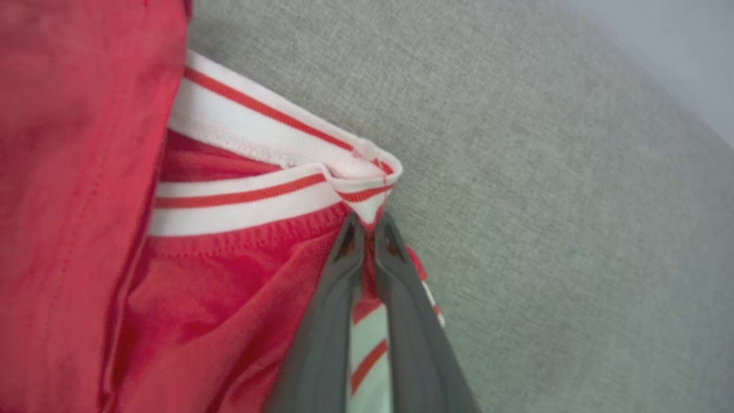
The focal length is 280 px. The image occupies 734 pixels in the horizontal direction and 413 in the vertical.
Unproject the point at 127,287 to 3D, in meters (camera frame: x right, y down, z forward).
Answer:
(-0.070, 0.025, 0.080)

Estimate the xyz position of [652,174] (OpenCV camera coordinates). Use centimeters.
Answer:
(15.0, -1.5, 13.9)

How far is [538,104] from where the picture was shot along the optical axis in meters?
0.12

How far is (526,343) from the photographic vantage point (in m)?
0.11

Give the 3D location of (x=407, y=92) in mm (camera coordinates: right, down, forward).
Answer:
(16, -42, 106)

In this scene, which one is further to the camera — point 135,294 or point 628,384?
point 628,384

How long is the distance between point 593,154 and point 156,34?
179mm

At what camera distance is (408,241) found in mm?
101

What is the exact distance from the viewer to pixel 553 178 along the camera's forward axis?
0.12 m

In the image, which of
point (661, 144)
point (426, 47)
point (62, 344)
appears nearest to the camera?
point (62, 344)

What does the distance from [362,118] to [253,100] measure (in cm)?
3.7

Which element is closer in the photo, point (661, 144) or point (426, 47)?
point (426, 47)

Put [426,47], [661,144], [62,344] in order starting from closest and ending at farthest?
[62,344]
[426,47]
[661,144]

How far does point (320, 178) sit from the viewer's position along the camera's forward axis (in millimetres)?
94

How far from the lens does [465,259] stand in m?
0.11

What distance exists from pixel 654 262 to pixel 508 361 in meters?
0.10

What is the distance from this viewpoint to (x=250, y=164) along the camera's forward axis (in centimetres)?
9.1

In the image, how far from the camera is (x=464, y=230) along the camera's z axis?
0.351 ft

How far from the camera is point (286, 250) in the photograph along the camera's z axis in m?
0.09

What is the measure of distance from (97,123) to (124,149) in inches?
0.48

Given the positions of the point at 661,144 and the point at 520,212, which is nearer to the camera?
the point at 520,212

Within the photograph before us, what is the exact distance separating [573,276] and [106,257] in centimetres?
17.1

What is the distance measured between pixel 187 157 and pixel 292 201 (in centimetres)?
3.6
